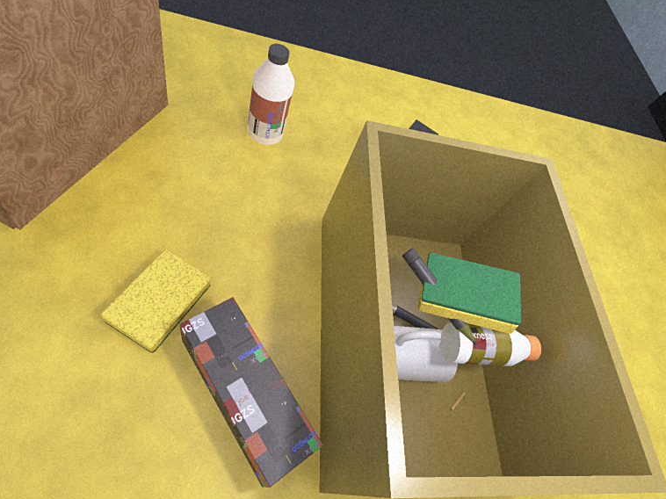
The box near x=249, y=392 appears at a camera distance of 17.8 inches.
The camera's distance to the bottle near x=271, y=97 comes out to 24.6 inches.
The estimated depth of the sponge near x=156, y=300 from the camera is 20.2 inches.
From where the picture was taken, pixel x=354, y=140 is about 30.6 inches away.
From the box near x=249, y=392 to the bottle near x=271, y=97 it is 16.7 inches.
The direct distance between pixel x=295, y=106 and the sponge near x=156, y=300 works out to 17.7 inches.
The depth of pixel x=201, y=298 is 21.9 inches.
